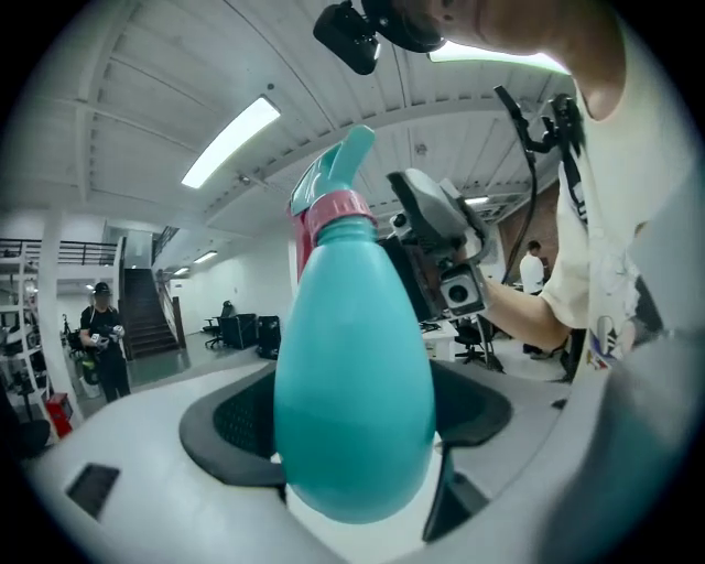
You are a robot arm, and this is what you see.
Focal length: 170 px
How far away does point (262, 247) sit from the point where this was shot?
349.6 centimeters
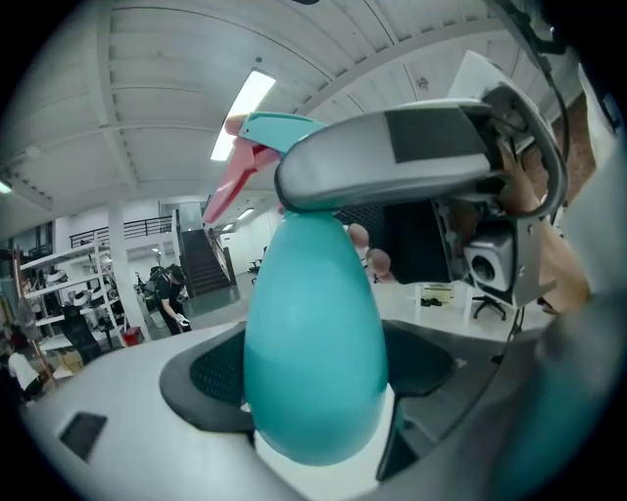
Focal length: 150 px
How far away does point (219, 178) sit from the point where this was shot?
268.8 centimeters
